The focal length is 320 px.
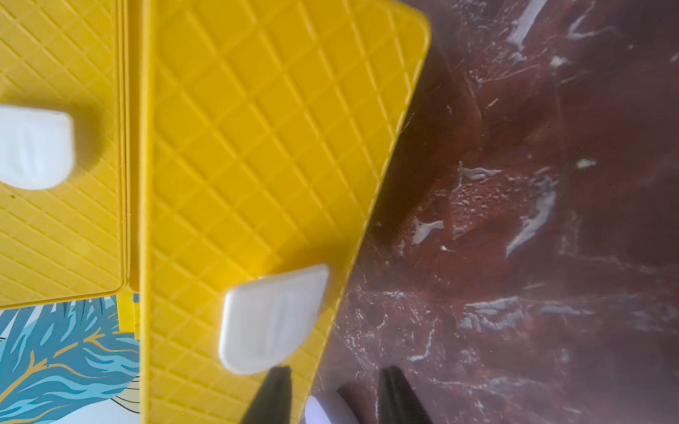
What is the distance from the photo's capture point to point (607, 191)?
116mm

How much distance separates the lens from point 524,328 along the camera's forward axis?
0.142 metres

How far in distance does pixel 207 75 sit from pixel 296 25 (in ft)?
0.070

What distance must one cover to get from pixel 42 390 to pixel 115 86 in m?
0.722

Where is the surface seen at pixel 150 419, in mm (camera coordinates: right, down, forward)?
(-64, 65, 107)

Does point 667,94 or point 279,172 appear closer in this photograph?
point 279,172

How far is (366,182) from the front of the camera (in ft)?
0.326

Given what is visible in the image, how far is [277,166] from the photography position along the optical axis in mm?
81

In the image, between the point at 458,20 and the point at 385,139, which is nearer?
the point at 385,139

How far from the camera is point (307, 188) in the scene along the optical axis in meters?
0.089

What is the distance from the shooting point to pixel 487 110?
6.08 inches

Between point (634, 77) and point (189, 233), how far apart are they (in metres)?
0.149

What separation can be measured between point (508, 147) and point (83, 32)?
0.197 m

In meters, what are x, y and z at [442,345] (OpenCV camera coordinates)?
(0.057, 0.069, 0.180)

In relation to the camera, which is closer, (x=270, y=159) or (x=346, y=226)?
(x=270, y=159)

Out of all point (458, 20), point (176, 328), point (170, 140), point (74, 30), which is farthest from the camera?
point (458, 20)

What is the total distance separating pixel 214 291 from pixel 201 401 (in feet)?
0.162

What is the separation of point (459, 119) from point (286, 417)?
5.86 inches

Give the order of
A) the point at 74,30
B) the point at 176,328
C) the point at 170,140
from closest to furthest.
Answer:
the point at 170,140
the point at 176,328
the point at 74,30

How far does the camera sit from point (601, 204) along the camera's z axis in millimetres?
118

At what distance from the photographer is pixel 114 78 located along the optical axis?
146mm

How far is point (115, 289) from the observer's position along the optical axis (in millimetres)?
200

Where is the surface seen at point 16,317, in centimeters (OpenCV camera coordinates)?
(-62.5, 19.0, 60.2)
